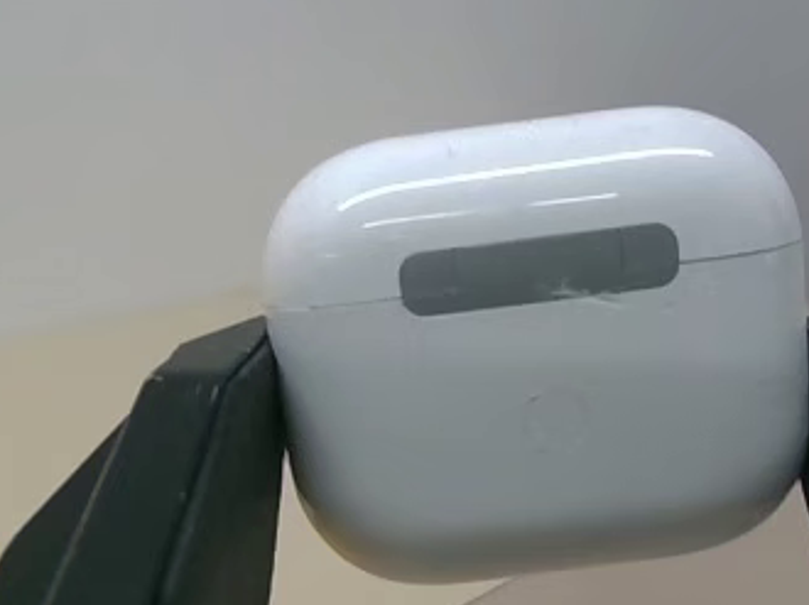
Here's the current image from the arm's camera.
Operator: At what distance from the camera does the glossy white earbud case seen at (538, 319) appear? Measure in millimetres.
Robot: About 87 millimetres.
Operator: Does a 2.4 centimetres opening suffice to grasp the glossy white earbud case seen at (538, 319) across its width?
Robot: No.
